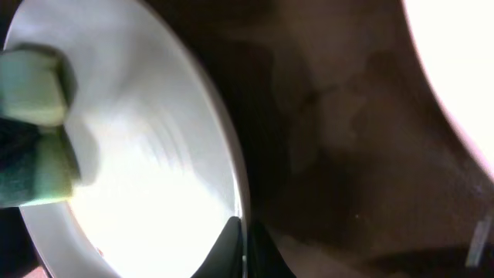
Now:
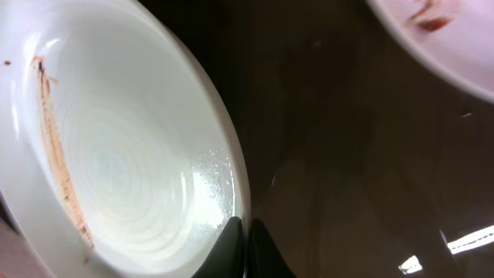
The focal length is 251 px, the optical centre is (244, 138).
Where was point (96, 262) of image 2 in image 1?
out of view
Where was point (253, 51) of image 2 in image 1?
[294, 163]
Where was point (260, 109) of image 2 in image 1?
[299, 231]
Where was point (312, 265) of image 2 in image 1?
out of view
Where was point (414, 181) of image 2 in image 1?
out of view
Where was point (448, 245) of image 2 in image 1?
out of view
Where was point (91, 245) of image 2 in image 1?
out of view
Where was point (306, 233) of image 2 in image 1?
out of view
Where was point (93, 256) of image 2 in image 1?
out of view
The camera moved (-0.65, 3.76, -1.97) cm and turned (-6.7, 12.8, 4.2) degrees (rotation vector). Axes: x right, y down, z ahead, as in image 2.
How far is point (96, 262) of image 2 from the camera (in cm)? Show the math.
Same point in image 1: out of view, so can't triangulate
Depth ≈ 16.3 cm
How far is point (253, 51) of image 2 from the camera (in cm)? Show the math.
Same point in image 1: (294, 163)
Lens distortion: small
Corrected for the turn = (294, 163) rotated by (6.7, -12.8, -4.2) degrees = (238, 132)
Parallax in y = 132 - 51 = 81 px
Pixels from centre = 132 - 138 = -6 px
Depth = (focal length × move down - pixels from centre × move ahead) / parallax = (251 × 3.76 - (-6) × (-1.97)) / 81 = (943.76 - 11.82) / 81 = 931.94 / 81 = 11.5 cm
